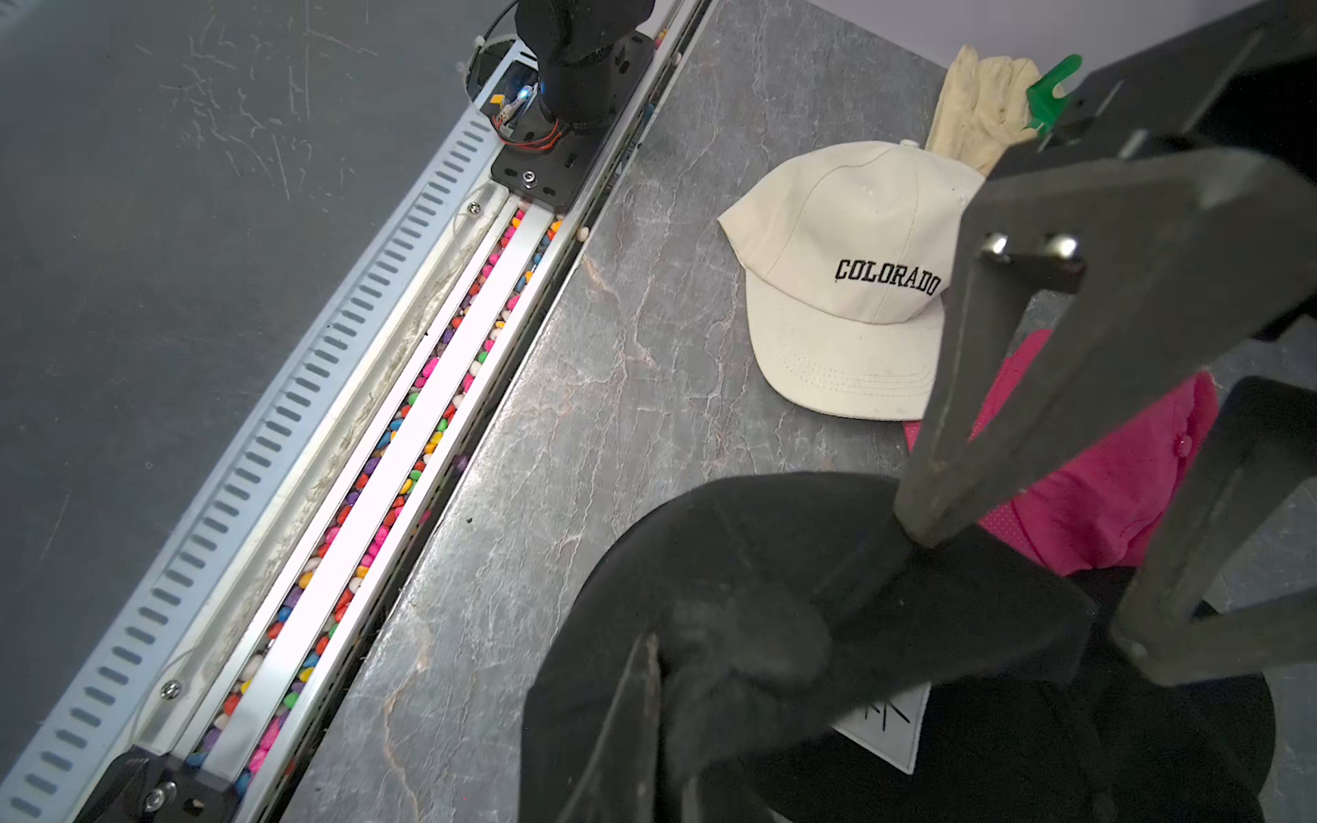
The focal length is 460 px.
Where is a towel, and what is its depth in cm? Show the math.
Pixel: (977, 108)
Edge pixels: (939, 97), (1028, 124)
Apparent span = √((1028 − 939)² + (124 − 97)²) = 93 px
True span ≈ 9.3 cm
Depth = focal length × true span / apparent span = 460 × 9.3 / 93 = 46.0 cm
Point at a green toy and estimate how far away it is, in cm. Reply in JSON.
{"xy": [1045, 92], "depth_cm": 46.5}
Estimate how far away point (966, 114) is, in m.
0.47
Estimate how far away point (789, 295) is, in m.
0.38
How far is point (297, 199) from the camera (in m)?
0.37
